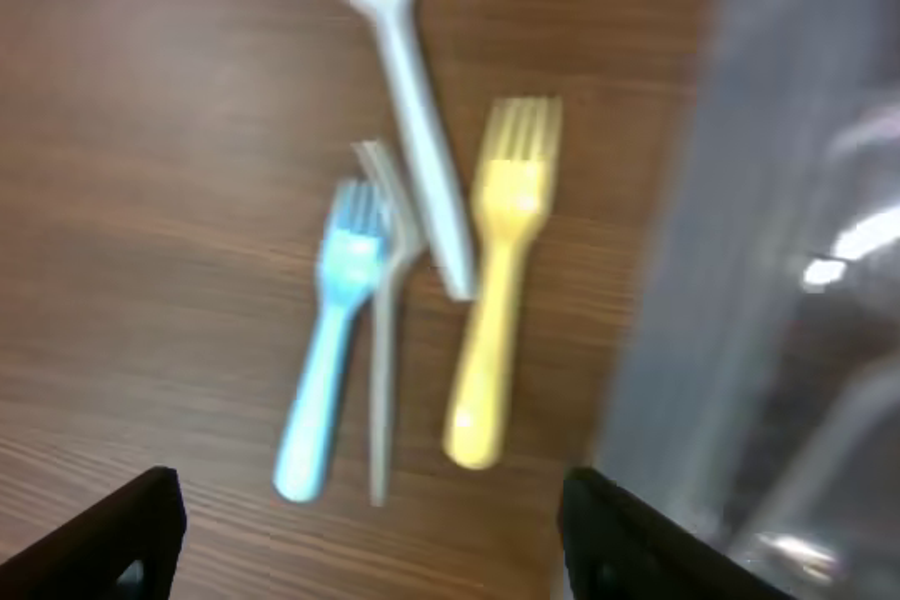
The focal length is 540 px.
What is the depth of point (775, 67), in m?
0.20
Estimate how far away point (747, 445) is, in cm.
23.2
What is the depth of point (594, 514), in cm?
8.3
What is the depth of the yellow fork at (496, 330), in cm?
23.5
